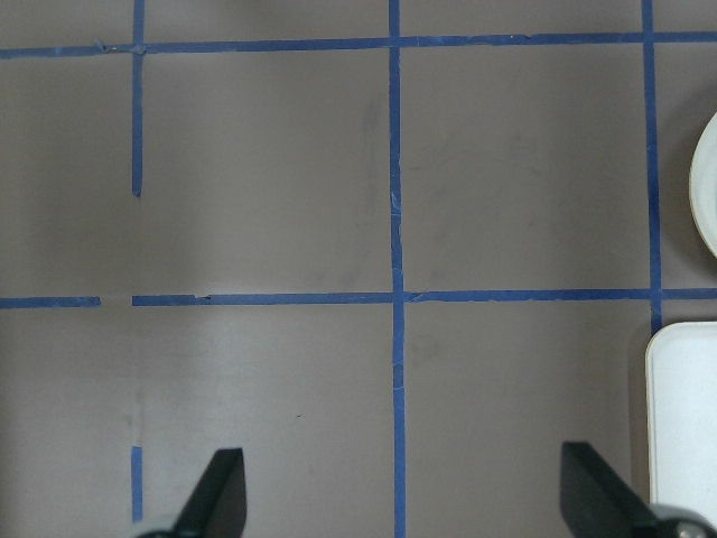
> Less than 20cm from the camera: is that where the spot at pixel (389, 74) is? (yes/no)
No
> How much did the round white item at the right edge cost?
Can't tell from the photo
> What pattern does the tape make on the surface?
A grid of crossing lines
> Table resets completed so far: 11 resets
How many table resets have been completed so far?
11 resets have been completed so far.
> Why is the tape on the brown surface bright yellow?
The tape isn't yellow; it is blue.
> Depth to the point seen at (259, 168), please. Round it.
Approximately 48cm
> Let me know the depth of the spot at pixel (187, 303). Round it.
Approximately 49cm
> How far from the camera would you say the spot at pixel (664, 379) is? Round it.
Approximately 47cm
